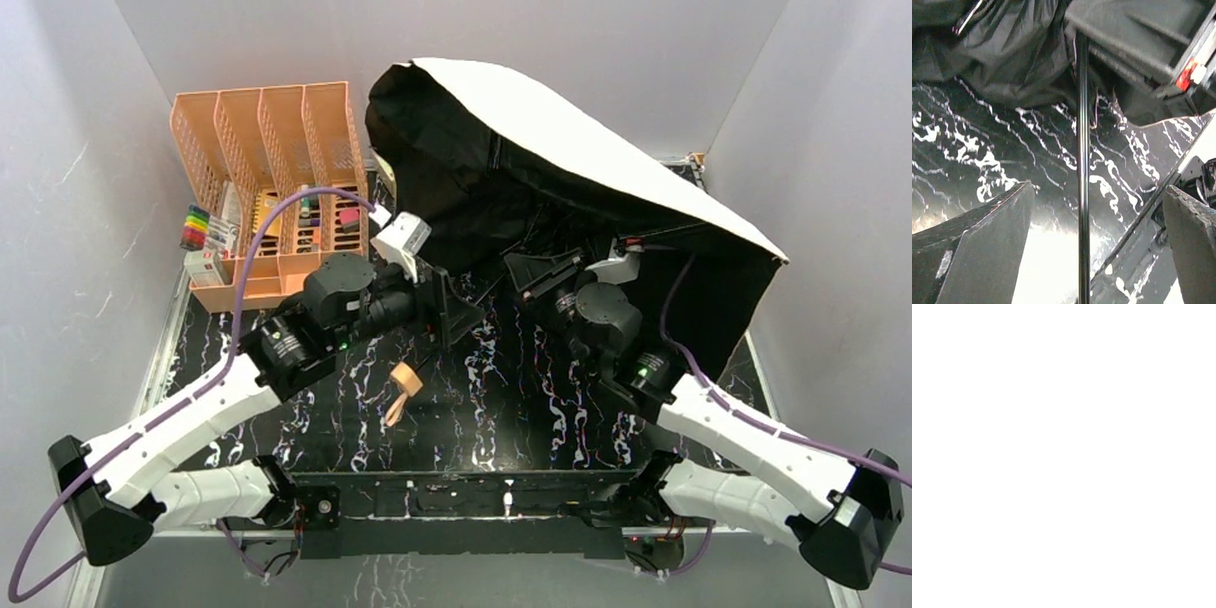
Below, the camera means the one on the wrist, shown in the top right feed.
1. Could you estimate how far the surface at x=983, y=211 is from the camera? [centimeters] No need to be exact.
Approx. 10 centimeters
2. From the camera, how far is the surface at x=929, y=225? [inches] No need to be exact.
Approx. 15 inches
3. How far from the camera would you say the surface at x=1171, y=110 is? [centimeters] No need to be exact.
Approx. 38 centimeters
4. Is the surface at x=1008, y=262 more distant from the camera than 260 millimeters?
Nope
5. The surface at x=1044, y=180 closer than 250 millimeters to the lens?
Nope
